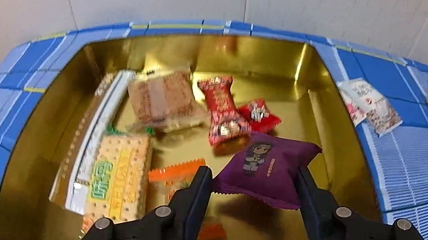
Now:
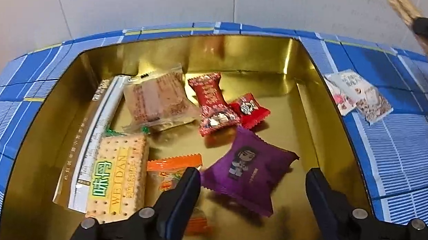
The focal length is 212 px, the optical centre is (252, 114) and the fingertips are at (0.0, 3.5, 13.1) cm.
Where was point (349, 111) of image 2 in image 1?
[359, 122]
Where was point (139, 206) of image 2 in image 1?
[141, 211]
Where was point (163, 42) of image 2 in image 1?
[171, 39]
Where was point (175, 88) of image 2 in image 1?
[183, 89]
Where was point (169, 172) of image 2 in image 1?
[172, 180]
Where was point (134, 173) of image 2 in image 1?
[136, 177]
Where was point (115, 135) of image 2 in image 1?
[117, 134]
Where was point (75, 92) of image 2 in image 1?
[77, 85]
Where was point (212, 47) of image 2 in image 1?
[222, 46]
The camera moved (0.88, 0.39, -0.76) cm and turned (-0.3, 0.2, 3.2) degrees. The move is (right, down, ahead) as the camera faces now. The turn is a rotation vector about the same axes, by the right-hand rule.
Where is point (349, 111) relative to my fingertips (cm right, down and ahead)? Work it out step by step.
Match in image 1: (359, 122)
Lens distortion: too large to triangulate
Depth ≈ 22.4 cm
Right of the camera ≈ 11.1 cm
Down from the camera ≈ -0.3 cm
From the fingertips = (right, down, depth) - fingertips = (11.1, -0.3, 22.4) - (0.0, 3.5, 13.1) = (11.1, -3.8, 9.3) cm
Would the fingertips close on that exact spot? no
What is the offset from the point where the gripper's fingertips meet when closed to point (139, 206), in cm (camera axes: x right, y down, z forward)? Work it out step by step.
Match in image 1: (141, 211)
Lens distortion: too large to triangulate
Depth ≈ 13.1 cm
Right of the camera ≈ -8.4 cm
Down from the camera ≈ 6.9 cm
From the fingertips = (right, down, depth) - fingertips = (-8.4, 6.9, 13.1) - (0.0, 3.5, 13.1) = (-8.4, 3.4, 0.0) cm
Would the fingertips close on that exact spot? no
